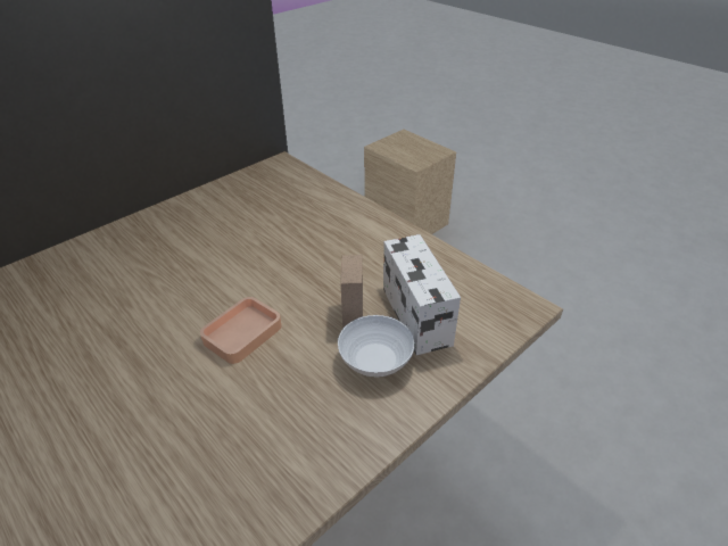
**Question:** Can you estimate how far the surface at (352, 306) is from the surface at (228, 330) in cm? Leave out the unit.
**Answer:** 25.4

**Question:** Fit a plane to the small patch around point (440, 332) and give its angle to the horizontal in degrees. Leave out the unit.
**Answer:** 90

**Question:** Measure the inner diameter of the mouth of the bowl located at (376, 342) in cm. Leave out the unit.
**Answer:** 13.5

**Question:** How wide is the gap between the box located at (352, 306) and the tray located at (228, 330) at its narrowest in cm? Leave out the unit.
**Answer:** 12.3

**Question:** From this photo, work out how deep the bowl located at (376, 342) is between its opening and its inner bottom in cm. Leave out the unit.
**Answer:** 4.5

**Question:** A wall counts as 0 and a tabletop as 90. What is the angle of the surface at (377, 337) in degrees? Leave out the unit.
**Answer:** 46

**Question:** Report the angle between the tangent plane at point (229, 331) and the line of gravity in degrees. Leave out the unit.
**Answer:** 90

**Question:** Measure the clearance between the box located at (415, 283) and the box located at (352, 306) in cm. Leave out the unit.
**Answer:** 5.4

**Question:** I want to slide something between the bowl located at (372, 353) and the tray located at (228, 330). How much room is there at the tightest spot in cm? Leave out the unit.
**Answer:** 13.8

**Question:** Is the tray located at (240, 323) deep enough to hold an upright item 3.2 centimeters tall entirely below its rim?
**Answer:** No

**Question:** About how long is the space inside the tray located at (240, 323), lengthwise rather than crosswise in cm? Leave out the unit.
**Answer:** 12.3

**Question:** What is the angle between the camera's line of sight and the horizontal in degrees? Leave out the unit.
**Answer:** 40

